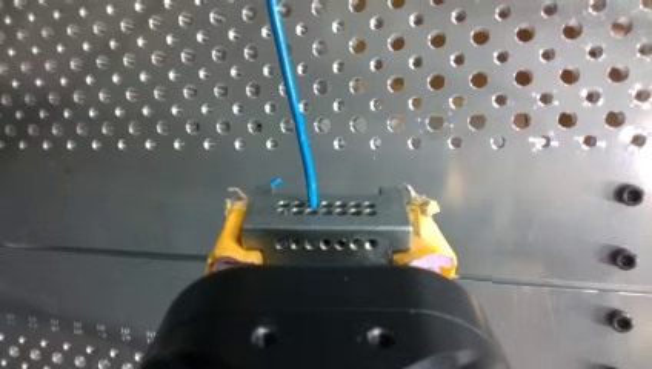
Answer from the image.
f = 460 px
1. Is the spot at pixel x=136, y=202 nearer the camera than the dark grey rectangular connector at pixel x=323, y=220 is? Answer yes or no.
no
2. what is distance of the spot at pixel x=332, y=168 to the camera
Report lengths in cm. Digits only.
27.2
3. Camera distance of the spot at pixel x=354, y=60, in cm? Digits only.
25.8
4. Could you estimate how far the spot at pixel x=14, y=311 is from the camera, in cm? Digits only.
34.0
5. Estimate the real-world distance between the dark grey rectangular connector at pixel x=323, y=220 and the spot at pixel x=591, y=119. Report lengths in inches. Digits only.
6.6
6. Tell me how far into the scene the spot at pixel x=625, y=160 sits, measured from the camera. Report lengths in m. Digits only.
0.228
